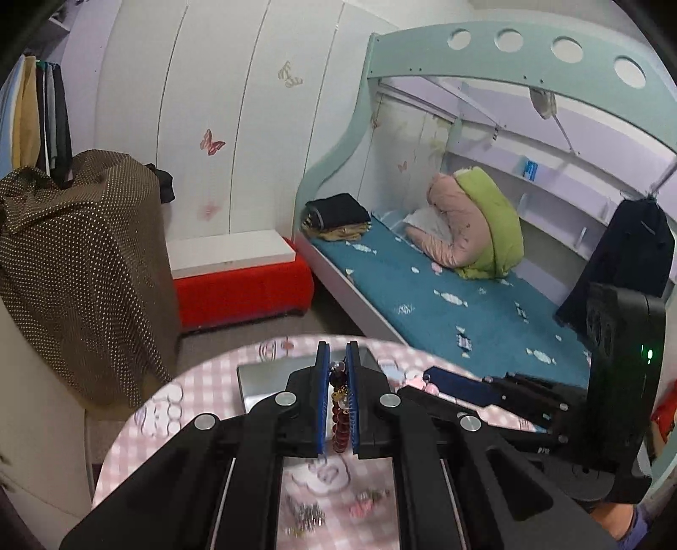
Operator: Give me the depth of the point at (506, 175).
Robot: 140.6 cm.
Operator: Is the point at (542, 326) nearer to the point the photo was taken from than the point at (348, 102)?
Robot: yes
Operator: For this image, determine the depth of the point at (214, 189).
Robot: 117.6 cm, roughly.
